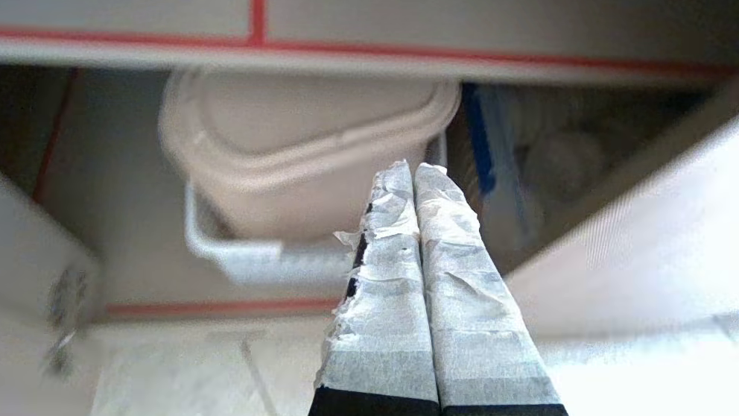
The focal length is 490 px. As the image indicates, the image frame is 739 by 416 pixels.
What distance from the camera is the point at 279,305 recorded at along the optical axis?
2.048 ft

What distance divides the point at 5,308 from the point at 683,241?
52.1cm

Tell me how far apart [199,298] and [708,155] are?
0.576m

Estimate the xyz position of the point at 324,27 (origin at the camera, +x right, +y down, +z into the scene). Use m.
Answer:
(-0.028, -0.113, 0.306)

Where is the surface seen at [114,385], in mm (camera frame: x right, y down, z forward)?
(-339, 237, 642)

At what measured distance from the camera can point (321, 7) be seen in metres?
0.311

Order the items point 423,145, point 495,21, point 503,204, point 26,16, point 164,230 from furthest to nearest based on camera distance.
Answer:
point 164,230 → point 503,204 → point 423,145 → point 495,21 → point 26,16

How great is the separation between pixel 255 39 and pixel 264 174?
11.2 cm

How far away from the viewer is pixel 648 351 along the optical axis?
0.788 m

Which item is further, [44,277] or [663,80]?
[44,277]

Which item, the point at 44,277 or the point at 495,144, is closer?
the point at 44,277

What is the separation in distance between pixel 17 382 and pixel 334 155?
1.163 ft

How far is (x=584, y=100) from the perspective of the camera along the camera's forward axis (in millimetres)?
608

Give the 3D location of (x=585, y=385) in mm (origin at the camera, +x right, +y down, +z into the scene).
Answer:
(336, 276, 747)

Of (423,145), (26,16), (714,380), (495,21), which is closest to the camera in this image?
(26,16)

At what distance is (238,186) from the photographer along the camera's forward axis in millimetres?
376

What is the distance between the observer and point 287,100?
1.275ft

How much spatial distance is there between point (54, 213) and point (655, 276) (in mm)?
699

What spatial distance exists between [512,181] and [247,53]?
358mm

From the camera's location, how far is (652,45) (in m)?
0.349

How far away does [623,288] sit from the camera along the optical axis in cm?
42.4

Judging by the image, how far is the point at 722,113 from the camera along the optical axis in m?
0.175

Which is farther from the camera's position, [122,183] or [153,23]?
[122,183]
